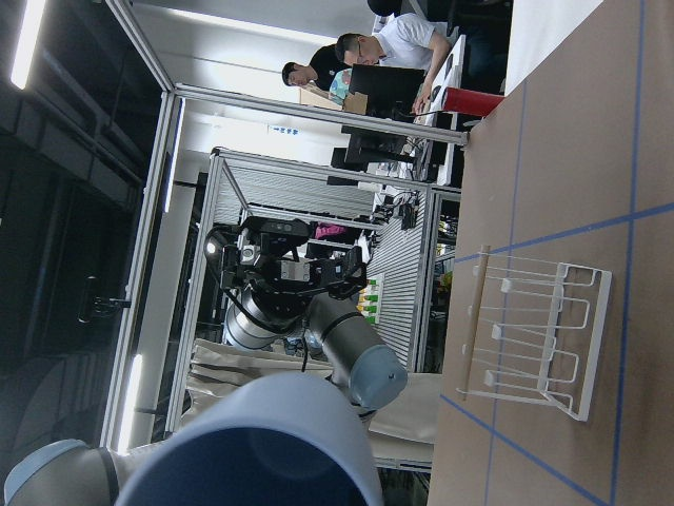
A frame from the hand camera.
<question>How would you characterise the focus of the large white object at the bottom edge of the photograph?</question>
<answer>Somewhat blurred</answer>
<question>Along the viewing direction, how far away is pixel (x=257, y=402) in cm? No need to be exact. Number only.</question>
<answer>14</answer>
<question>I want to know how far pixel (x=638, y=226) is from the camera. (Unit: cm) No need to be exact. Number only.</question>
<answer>66</answer>
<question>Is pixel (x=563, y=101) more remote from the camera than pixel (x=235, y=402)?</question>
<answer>Yep</answer>
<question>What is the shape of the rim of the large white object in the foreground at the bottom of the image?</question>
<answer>Rounded, curved</answer>
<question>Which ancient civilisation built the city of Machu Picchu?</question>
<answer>The Inca civilisation</answer>
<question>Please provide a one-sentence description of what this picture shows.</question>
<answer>The picture, which appears rotated sideways, shows a robotic workspace with a white wire rack on a brown surface marked with blue lines, a robotic arm within a metal frame, and people at desks in the background.</answer>
